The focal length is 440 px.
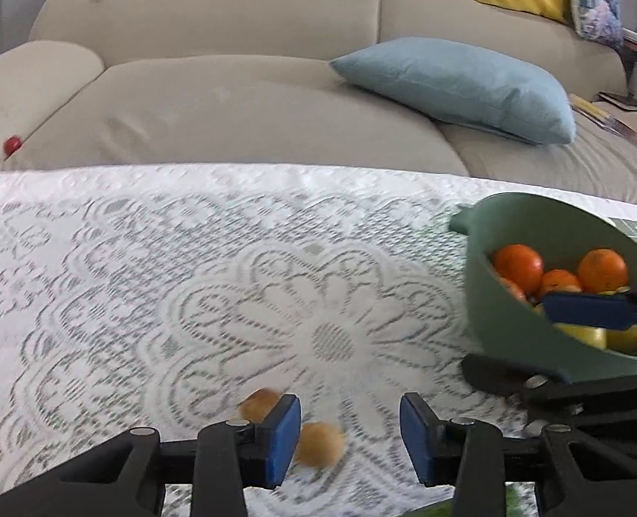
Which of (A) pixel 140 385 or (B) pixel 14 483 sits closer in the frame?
(B) pixel 14 483

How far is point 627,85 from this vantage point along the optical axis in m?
1.298

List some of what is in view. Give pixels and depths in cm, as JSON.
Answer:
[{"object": "beige sofa", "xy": [229, 102], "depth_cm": 66.6}, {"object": "blue cushion", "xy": [464, 84], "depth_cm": 68.9}]

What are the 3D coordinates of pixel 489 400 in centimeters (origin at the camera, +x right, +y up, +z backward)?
(11.6, -9.6, -27.1)

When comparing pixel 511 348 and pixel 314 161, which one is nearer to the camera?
pixel 511 348

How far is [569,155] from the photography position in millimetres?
722

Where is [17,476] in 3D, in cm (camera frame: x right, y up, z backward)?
(-18.1, -12.1, -18.7)

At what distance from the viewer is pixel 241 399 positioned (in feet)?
0.843

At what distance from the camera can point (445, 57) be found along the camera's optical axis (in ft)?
2.380

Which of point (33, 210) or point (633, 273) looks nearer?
point (633, 273)

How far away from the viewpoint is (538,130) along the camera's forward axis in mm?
668

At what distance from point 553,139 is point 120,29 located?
1.076 m

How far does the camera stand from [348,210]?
0.451m

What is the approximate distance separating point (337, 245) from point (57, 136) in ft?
1.626

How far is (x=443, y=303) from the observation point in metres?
0.348

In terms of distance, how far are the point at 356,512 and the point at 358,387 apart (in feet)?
0.282

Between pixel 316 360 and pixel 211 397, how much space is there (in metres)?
0.074

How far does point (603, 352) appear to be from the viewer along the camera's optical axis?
20.4 cm
